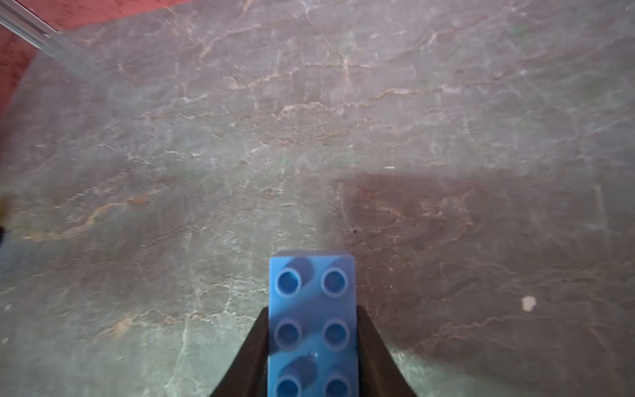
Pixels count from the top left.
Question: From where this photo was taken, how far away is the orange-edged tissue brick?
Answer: I don't see an orange-edged tissue brick.

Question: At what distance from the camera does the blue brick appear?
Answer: approx. 7.9 centimetres

